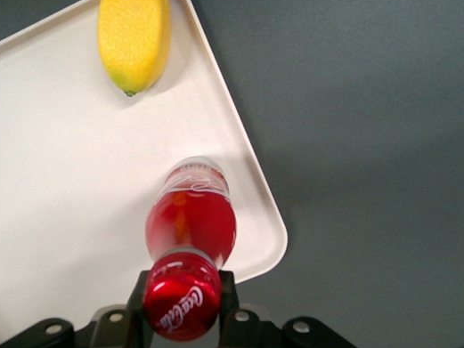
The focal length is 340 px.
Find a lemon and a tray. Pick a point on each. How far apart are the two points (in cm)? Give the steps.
Lemon: pixel (134, 30), depth ≈ 22.5 cm
Tray: pixel (49, 189), depth ≈ 29.6 cm
Offset in the image plane ≈ 13.9 cm
Depth offset = 29.6 − 22.5 = 7.1 cm
Distance = √(offset in the image plane² + depth offset²) = √(13.9² + 7.1²) = 15.6 cm
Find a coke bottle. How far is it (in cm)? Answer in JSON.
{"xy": [190, 225], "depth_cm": 15.5}
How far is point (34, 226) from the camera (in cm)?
30.3
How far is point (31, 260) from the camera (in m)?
0.309
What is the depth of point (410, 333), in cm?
31.8
